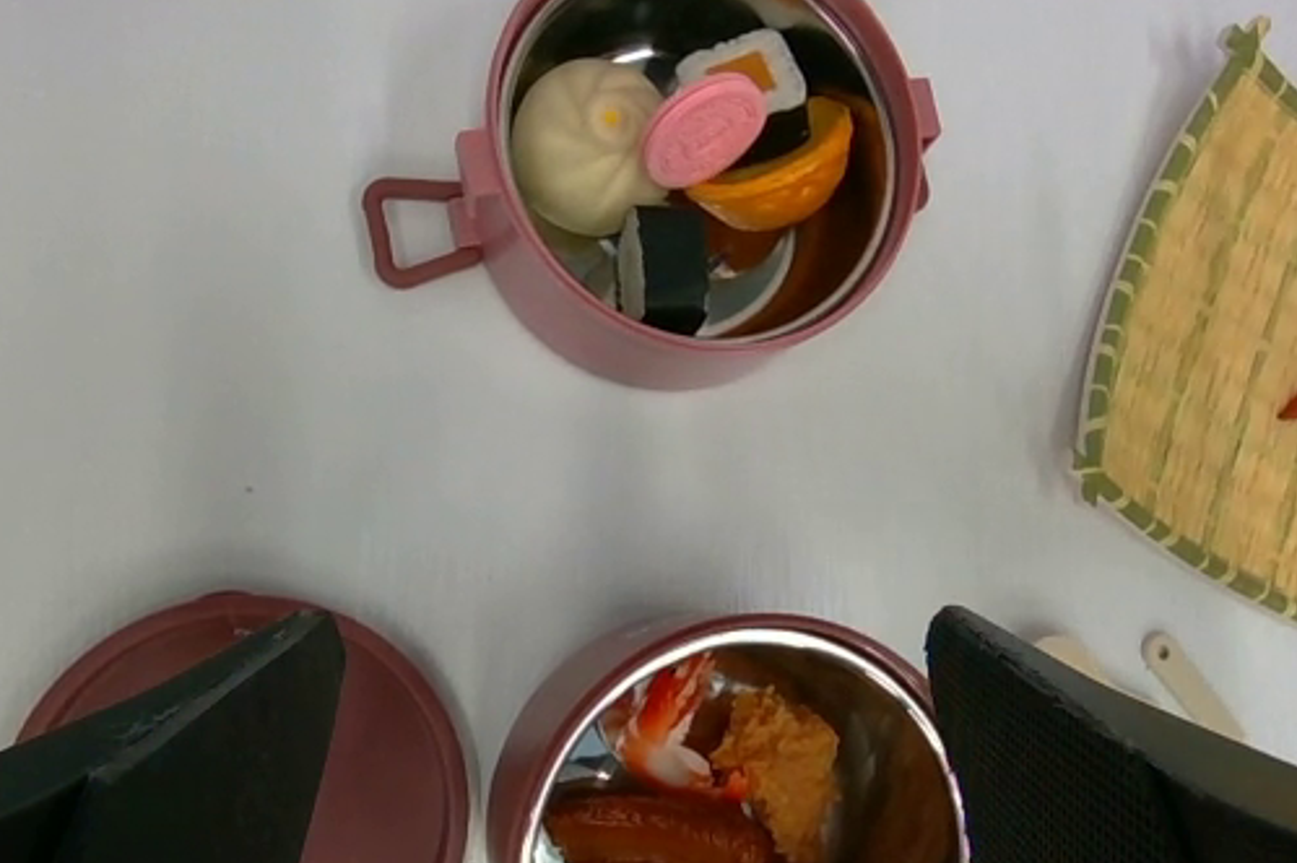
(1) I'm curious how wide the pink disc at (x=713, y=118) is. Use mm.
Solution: About 44 millimeters, judging by the image.
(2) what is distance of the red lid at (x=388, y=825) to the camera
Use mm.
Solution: Roughly 343 millimeters.
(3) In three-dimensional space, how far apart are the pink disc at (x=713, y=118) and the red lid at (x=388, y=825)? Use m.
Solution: I get 0.258 meters.
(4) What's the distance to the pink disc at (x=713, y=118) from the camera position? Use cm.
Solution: Approximately 32.8 centimeters.
